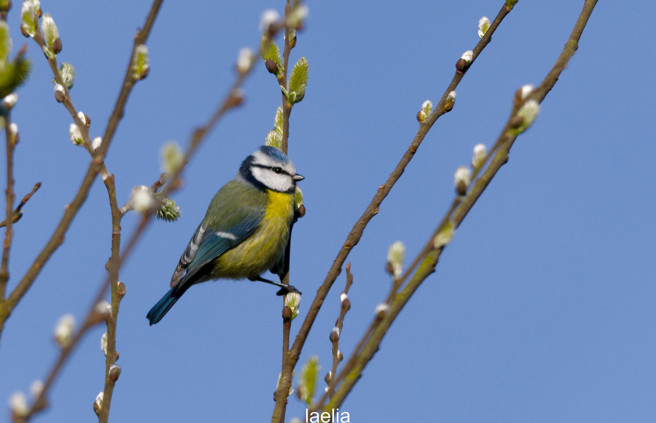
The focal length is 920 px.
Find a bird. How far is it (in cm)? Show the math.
Pixel: (241, 229)
Opposite edges: (153, 324), (292, 164)
Apparent size = sqrt((292 - 153)**2 + (324 - 164)**2) = 212 px
True size ~ 11.0 cm
Depth = focal length * true size / apparent size = 920 * 11.0 / 212 = 47.7 cm
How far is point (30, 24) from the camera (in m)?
0.32
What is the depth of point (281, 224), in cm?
48.0
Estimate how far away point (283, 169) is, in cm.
48.0
